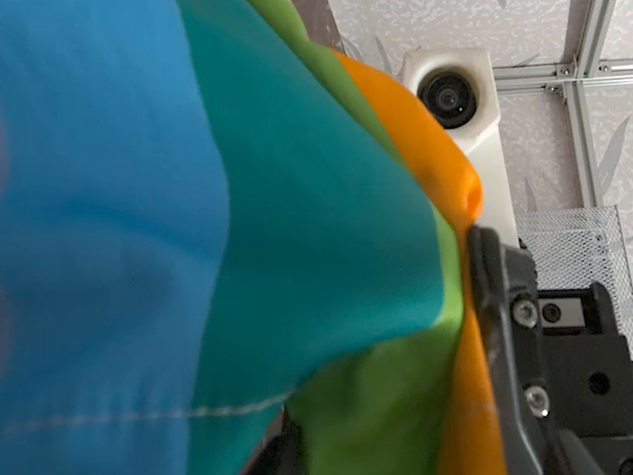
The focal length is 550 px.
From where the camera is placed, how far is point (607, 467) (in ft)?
0.466

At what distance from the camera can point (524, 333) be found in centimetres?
14.7

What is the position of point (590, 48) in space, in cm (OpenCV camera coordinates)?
(42.4, -27.2, 77.0)

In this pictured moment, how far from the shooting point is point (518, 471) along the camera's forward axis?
119mm

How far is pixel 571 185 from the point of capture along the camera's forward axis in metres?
0.810

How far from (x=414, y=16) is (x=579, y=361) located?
72.3 centimetres

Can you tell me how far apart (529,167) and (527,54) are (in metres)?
0.177

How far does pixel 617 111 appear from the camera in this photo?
82.9 cm

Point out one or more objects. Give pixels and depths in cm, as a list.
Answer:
- rainbow hem (405, 467): 9.5 cm

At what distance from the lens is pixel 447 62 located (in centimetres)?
18.8

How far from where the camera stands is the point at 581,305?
0.570 ft

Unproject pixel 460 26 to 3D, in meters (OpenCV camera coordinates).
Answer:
(0.223, -0.304, 0.801)

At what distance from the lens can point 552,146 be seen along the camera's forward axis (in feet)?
2.744

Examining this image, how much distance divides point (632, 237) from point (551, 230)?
132mm
